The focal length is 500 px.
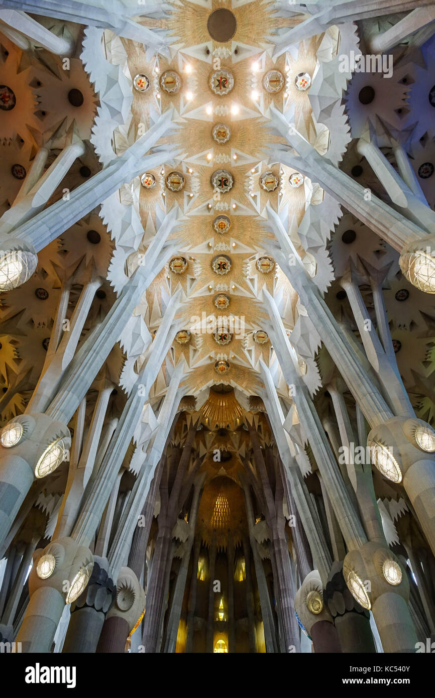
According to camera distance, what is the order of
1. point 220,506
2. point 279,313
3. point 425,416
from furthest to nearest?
point 220,506 > point 279,313 > point 425,416

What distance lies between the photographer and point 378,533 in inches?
432

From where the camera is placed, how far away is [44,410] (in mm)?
9844

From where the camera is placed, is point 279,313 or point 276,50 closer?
point 276,50

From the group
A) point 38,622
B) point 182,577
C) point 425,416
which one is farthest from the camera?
point 182,577

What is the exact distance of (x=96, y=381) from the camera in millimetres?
14195

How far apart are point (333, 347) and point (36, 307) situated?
27.6 feet

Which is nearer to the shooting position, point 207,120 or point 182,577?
point 207,120

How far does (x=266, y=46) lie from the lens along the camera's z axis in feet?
51.9

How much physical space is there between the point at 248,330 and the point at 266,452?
7119mm

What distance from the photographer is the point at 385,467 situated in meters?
9.02

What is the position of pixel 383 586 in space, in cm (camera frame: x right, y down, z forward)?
(314, 452, 944)

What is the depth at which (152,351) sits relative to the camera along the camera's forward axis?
56.1 ft

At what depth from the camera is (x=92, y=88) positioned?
10992mm

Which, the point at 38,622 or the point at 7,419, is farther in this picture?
the point at 7,419

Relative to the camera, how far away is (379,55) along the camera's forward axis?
1049 cm

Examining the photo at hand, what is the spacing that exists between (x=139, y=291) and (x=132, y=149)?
3.75 m

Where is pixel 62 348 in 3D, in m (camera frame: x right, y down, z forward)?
(-3.47, -0.01, 11.11)

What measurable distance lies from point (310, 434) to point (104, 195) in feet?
27.3

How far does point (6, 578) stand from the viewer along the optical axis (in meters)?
14.7

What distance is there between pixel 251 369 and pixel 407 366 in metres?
8.51

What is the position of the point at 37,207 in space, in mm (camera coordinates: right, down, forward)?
(-3399, -2678, 9383)

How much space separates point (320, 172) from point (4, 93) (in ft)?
24.4
